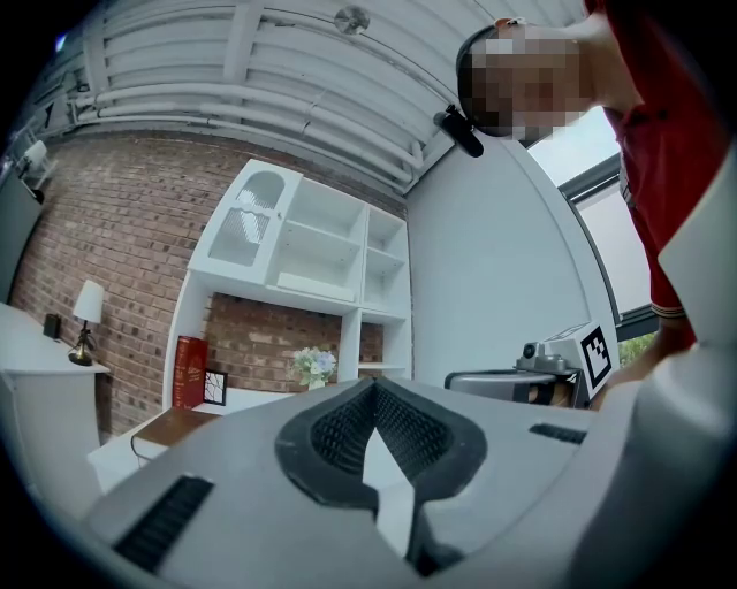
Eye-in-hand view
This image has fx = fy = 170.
### Which sits further from the lens, the surface at (267, 361) or the surface at (266, 237)?
The surface at (267, 361)

### Which sits further from the lens, the surface at (529, 301) or the surface at (236, 238)?
The surface at (529, 301)

### Which sits further from the lens, the surface at (440, 354) or the surface at (298, 374)?
The surface at (440, 354)

### Tell me the distance from the viewpoint to the surface at (245, 243).
59.1 centimetres

